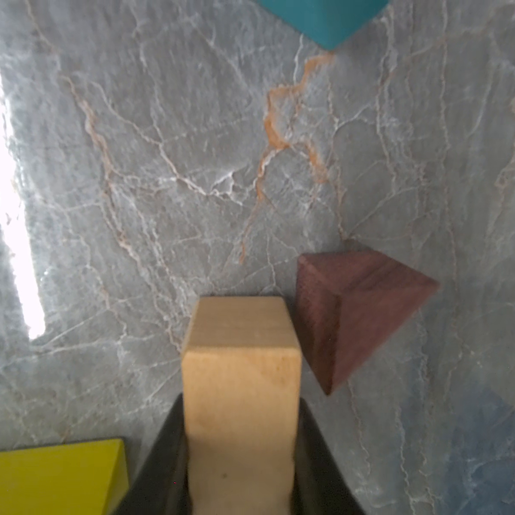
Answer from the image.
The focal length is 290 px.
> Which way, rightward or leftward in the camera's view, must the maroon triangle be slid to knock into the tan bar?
Leftward.
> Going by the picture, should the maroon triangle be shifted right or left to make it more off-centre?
Right.
